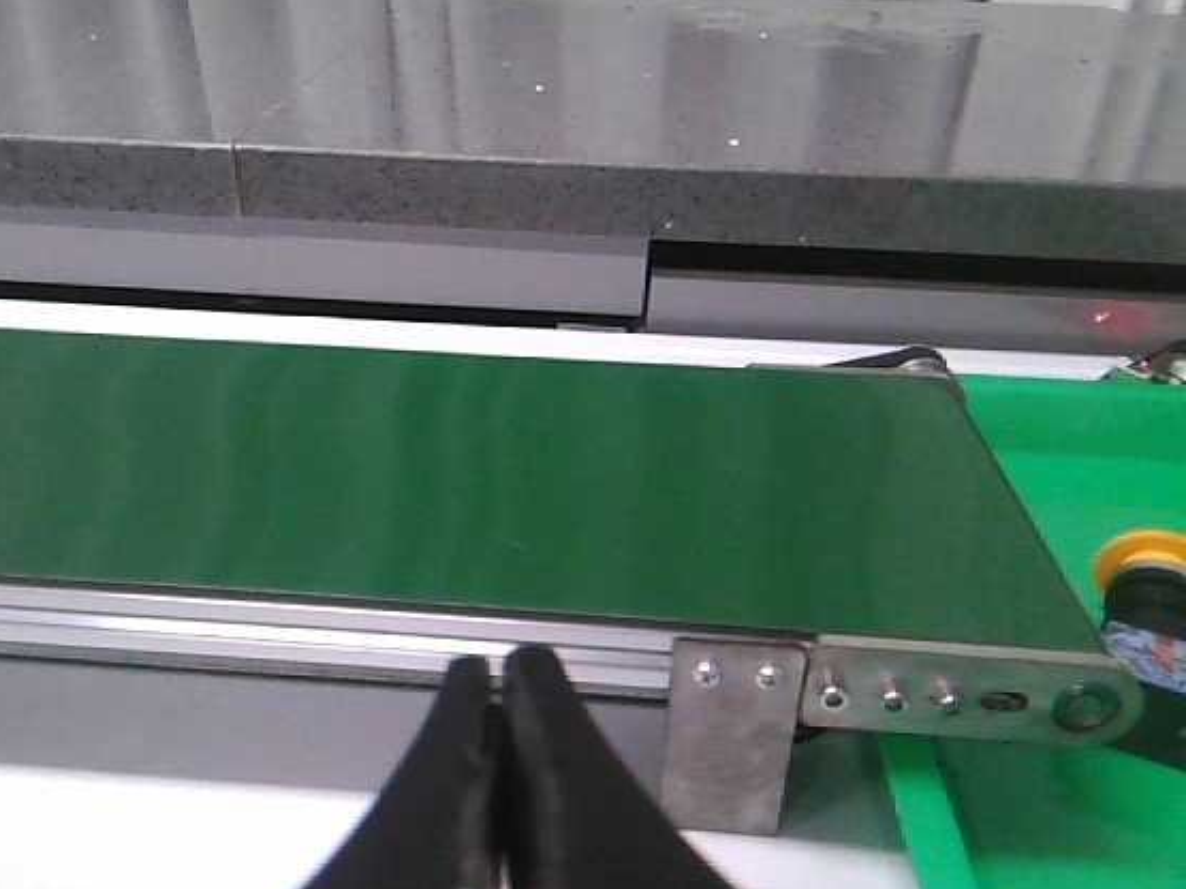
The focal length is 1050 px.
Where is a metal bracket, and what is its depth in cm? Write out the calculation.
Location: (738, 729)
Edges: (667, 729), (791, 742)
Size in the image = √((791 - 667)² + (742 - 729)²) = 125 px
True size ≈ 3.3 cm
Depth = focal length × true size / size in the image = 1050 × 3.3 / 125 = 27.7 cm
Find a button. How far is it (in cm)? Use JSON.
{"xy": [1144, 582], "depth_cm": 35.5}
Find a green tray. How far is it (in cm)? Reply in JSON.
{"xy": [1041, 858], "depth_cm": 29.6}
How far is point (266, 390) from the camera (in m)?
0.379
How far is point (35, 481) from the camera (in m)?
0.328
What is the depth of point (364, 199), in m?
0.554
